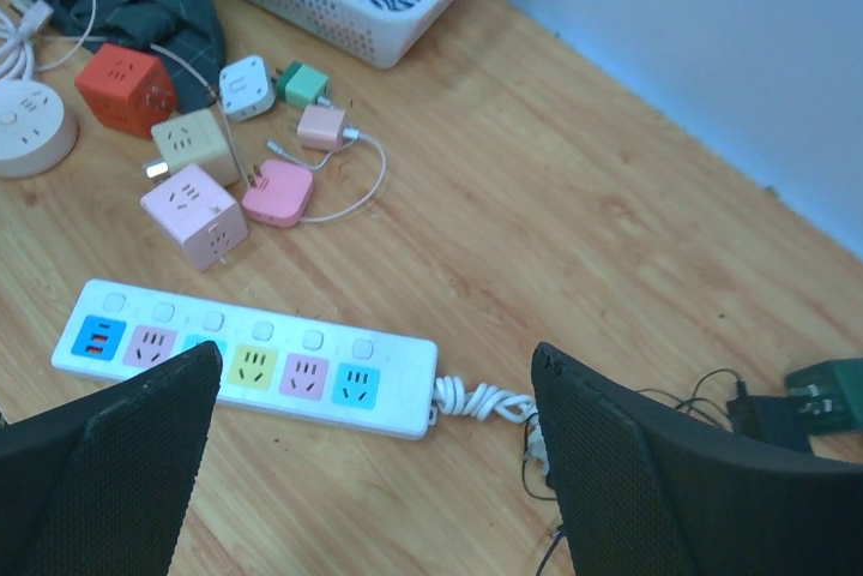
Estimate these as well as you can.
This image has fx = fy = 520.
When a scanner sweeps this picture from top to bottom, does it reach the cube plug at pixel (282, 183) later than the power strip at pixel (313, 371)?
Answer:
no
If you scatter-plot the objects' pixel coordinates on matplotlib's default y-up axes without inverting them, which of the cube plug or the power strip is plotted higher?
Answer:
the power strip
